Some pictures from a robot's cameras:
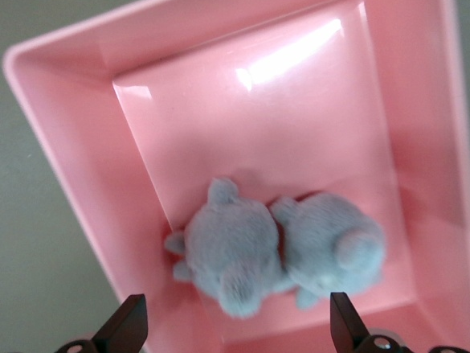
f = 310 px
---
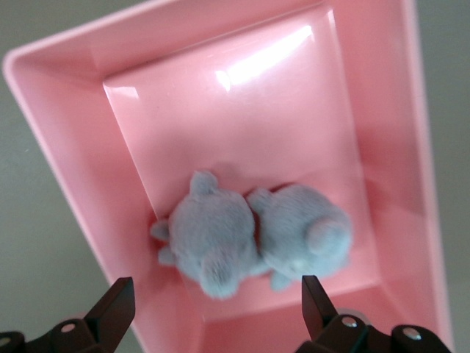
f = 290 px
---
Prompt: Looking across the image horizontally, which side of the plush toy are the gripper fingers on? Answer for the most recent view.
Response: left

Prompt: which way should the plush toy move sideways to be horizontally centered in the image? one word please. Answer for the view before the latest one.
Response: left

